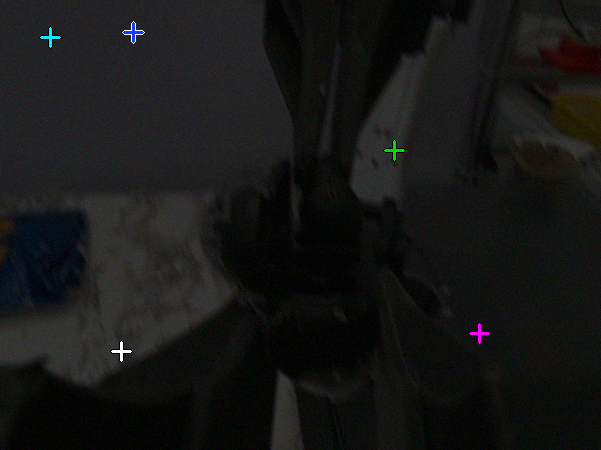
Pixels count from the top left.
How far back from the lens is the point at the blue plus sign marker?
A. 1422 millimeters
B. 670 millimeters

B

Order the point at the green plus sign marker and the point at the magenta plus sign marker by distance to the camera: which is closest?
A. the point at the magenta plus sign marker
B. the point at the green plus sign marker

B

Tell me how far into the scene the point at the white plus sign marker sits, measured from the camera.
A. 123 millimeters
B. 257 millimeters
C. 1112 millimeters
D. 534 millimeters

D

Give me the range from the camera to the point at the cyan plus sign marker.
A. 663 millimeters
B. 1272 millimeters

A

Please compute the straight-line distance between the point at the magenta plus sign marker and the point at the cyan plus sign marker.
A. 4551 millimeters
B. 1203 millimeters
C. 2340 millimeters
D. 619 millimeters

D

